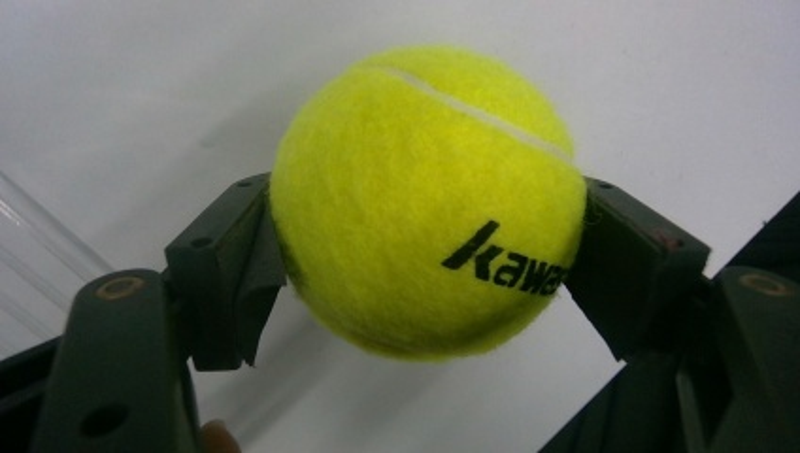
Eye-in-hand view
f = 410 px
[request] Hey, how wide's the tennis ball? Tell me briefly.
[reply] Around 5.2 cm across.
